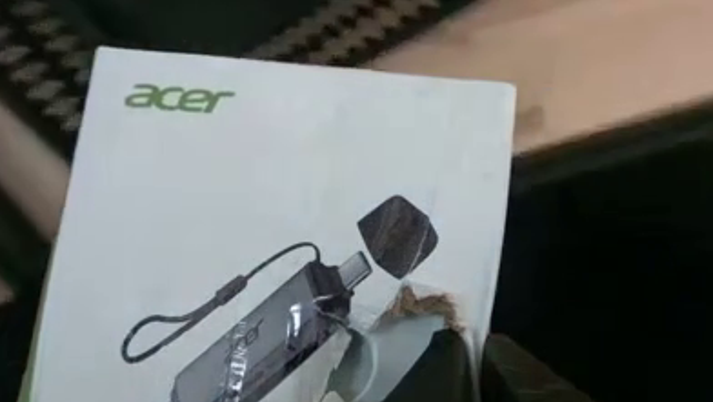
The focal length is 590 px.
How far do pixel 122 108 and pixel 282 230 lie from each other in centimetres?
4.0

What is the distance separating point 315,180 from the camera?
11.3 cm

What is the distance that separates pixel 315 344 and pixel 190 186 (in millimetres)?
38

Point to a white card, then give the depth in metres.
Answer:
(271, 270), 0.108 metres

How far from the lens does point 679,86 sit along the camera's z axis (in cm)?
27.0

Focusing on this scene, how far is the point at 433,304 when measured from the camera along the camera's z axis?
0.10 m

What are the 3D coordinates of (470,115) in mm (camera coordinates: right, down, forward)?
(23, -17, 116)

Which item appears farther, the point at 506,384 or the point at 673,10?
the point at 673,10

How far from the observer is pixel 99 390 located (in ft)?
0.34

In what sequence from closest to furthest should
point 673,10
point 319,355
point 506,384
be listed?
point 506,384 → point 319,355 → point 673,10

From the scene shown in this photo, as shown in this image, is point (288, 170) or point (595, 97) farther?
point (595, 97)

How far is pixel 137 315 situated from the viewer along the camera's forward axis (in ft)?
0.35

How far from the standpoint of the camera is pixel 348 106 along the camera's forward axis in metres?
0.12

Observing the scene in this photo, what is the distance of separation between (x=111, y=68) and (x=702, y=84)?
260 mm

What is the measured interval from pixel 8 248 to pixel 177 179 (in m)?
0.19

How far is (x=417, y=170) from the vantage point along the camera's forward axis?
113 millimetres

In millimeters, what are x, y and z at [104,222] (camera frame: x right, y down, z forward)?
(-46, 4, 114)

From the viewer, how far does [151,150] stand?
0.385 feet
